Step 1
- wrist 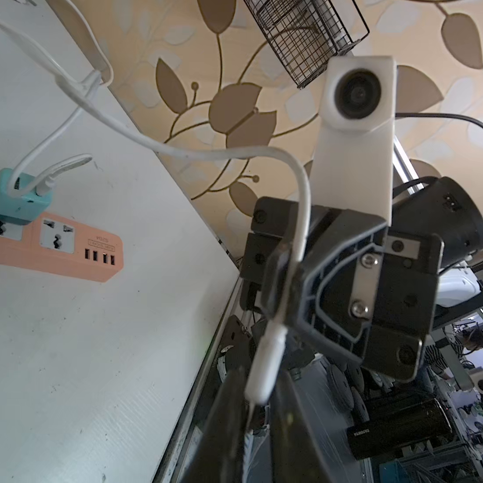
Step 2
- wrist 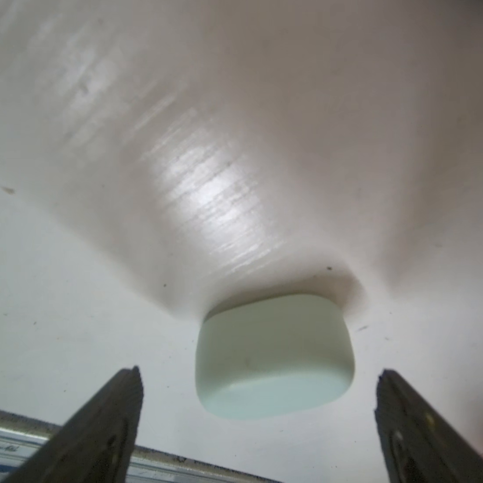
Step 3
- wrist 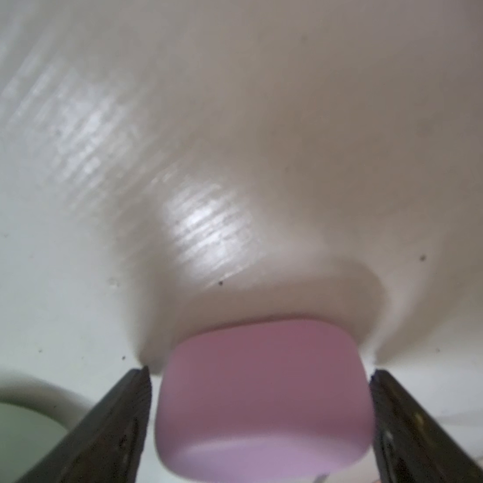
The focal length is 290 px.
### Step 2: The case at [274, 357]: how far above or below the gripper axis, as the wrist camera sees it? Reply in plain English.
The up/down offset of the case at [274, 357] from the tool axis, in the gripper's own frame, is 0.008 m up.

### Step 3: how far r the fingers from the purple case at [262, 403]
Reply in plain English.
The gap between the jaw tips and the purple case at [262, 403] is about 0.029 m.

